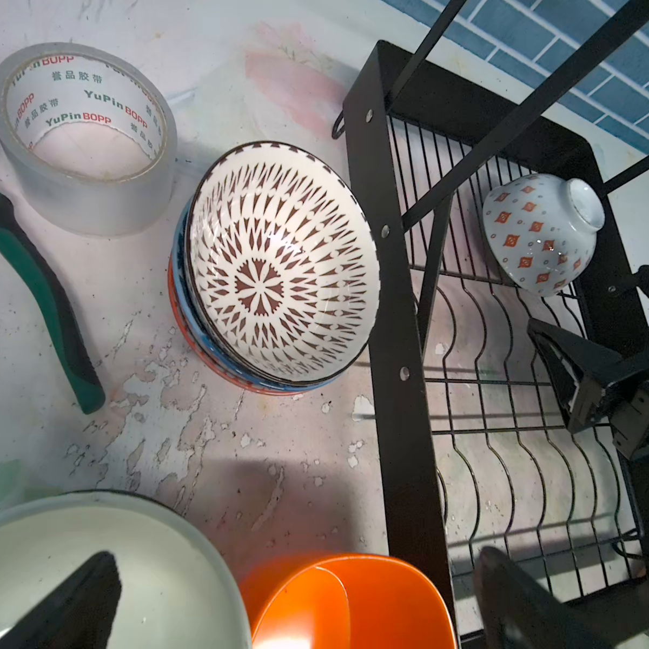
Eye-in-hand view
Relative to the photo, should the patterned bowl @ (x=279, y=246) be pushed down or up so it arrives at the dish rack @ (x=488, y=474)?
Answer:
down
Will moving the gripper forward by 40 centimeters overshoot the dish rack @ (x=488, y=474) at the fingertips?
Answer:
yes
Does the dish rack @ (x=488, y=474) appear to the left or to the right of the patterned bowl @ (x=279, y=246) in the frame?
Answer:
right
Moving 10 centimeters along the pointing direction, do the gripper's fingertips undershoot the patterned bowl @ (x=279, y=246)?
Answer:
yes
